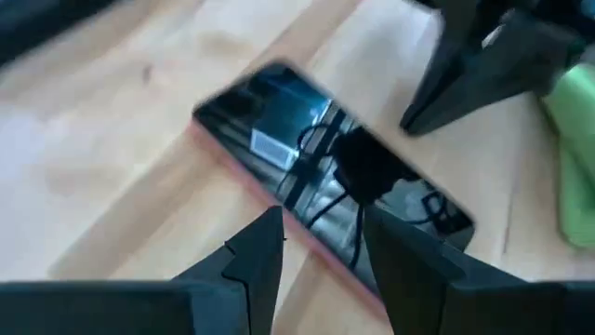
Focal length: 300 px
Q: Compared with the jaws, is the phone on the left or the right?
A: That's left.
Q: Compared with the jaws, is the microfiber cloth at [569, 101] on the left or the right?
A: That's right.
Q: find the forward offset of the microfiber cloth from the fingertips along the tool axis
Use cm. No need to be exact.
A: 11 cm in the pointing direction.
Q: Say the depth of the phone. Use cm. No need to be exact.
A: It's about 16 cm away.
